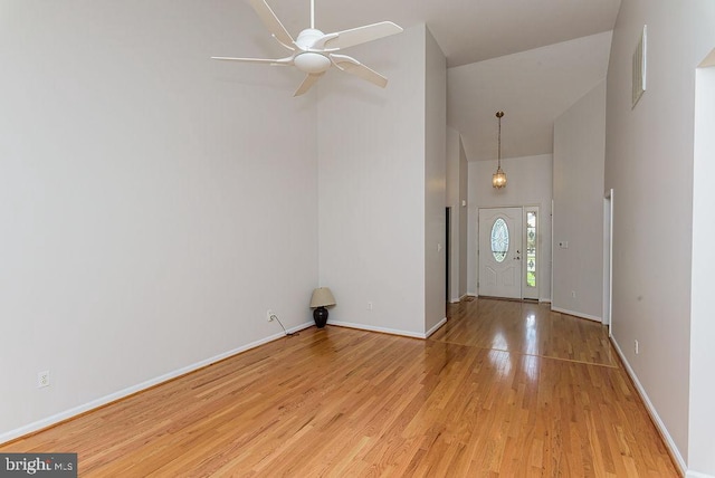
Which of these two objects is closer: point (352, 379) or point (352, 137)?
point (352, 379)

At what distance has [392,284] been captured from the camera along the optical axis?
502cm

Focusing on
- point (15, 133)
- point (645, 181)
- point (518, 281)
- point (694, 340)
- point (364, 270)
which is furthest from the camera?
point (518, 281)

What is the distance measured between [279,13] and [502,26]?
288 centimetres

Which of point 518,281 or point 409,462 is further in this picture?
point 518,281

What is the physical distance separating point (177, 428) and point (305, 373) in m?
1.28

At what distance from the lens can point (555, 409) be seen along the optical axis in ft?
9.39

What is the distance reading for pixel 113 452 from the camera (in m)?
2.33

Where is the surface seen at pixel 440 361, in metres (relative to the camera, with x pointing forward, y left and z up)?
(3.97, -0.93, -1.37)

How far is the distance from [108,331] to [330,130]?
3.84m

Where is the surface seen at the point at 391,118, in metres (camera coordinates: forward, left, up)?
(4.91, -0.47, 1.66)

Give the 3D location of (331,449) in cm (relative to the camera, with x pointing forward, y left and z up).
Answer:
(236, 17, -140)

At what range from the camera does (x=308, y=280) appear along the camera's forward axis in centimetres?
541

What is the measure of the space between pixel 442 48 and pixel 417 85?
1066 mm

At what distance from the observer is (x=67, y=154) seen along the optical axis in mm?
2730

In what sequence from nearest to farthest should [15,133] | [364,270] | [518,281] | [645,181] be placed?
[15,133] < [645,181] < [364,270] < [518,281]

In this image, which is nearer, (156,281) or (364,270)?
(156,281)

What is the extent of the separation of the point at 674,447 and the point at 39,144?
4758 mm

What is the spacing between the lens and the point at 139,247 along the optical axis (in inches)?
127

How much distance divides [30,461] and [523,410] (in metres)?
3.45

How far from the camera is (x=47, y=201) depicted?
2617 mm

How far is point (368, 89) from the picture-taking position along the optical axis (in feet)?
16.7

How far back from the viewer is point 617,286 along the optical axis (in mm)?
4309
